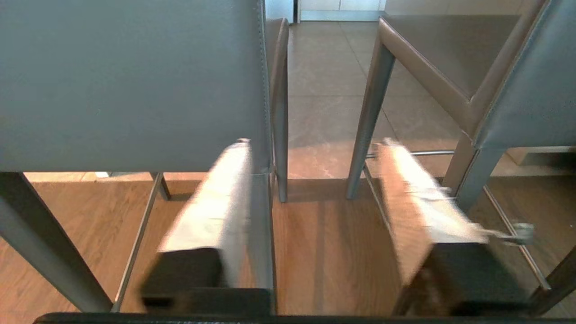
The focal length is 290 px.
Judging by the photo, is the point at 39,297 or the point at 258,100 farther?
the point at 39,297

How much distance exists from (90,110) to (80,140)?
4.2 cm

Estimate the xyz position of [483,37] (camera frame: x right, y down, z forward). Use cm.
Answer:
(23.1, -15.6, 34.6)

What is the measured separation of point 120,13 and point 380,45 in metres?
0.569

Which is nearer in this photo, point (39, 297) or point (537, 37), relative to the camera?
point (537, 37)

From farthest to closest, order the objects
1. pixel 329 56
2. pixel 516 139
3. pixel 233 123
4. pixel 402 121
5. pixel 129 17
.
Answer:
pixel 329 56 > pixel 402 121 > pixel 516 139 > pixel 233 123 > pixel 129 17

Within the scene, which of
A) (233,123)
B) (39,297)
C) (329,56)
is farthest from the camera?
(329,56)

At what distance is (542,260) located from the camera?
0.814m

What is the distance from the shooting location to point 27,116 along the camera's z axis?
0.834 feet

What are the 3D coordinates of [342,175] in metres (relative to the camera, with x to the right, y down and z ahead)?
(0.188, 0.031, 1.059)

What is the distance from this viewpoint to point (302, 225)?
0.903m

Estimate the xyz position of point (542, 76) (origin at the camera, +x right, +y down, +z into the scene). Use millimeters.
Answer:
(254, -91, 291)

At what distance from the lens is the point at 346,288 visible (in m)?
0.757

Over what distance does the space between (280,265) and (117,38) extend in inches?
27.89

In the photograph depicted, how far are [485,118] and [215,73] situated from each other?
0.306 metres

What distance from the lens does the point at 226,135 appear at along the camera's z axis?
0.270 meters

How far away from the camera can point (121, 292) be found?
0.614 metres

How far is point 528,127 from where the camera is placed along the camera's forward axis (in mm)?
335

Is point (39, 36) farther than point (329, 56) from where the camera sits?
No

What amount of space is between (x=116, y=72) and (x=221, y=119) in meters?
0.088

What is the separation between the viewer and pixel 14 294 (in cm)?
72.4

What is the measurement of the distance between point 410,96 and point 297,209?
910 mm

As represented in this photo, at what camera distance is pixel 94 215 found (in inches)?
35.51
